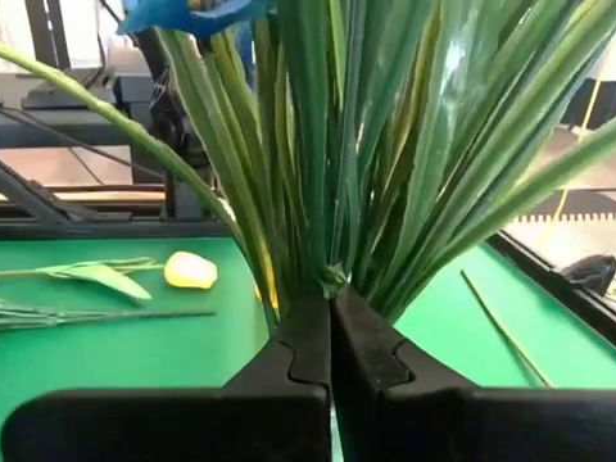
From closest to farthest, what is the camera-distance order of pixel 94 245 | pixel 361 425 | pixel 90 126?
1. pixel 361 425
2. pixel 94 245
3. pixel 90 126

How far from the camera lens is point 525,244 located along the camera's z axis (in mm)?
485

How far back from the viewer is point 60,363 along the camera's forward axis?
0.954 feet

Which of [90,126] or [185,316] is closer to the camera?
[185,316]

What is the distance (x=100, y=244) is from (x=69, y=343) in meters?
0.158

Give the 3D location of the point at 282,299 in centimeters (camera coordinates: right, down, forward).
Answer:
(-0.7, 2.0, 12.0)

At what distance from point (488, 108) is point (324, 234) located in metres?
0.054

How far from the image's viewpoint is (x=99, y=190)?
0.571 meters

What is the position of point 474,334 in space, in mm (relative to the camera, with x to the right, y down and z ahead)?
(143, 89, 365)

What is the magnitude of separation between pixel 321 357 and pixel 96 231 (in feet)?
1.487

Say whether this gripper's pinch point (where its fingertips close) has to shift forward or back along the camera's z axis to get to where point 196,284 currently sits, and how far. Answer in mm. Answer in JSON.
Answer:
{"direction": "forward", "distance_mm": 274}

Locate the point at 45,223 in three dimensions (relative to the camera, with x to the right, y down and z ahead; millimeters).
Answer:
(-290, -8, 442)

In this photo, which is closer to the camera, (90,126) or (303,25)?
(303,25)

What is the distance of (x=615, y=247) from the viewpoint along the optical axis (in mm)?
2720

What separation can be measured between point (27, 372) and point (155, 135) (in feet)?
0.821

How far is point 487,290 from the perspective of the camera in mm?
429

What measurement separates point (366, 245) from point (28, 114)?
783mm

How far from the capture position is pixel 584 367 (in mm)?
338

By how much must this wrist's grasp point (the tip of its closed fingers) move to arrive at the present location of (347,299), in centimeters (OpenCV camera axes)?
(0.4, -0.4, -1.6)

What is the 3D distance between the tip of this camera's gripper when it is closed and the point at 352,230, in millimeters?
21

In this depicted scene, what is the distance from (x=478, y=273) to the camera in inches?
17.96

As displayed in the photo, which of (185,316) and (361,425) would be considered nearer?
(361,425)

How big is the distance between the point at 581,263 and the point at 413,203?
1.355 feet

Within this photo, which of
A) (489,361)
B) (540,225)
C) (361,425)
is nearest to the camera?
(361,425)

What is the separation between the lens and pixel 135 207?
501 mm

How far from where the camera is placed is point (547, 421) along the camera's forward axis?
0.117 ft

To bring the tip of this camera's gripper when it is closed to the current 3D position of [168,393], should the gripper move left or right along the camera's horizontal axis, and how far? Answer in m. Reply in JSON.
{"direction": "left", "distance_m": 0.017}
